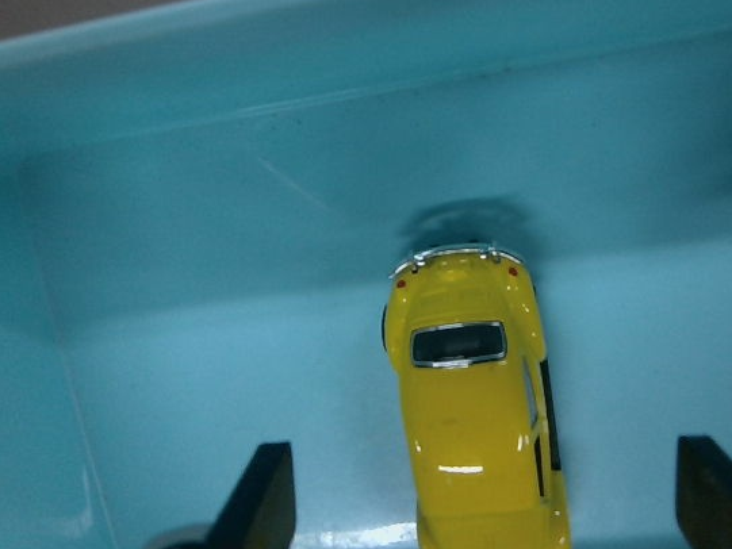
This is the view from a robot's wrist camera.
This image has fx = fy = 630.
1. What is the depth gap between the gripper fingertips and the teal bin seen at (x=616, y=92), along the approach direction only? A rough figure will do.
3 centimetres.
2. Does the end effector need a leftward or rightward shift to align with the teal bin?
Right.
3. How far do you have to raise or lower the gripper, in its own frame, to point straight at the teal bin? A rough figure will do.
Up by 9 centimetres.
4. What move in the gripper's own frame would carry the fingertips to the yellow beetle car? A rough figure will do.
Left by 0 centimetres, up by 3 centimetres, forward by 1 centimetre.
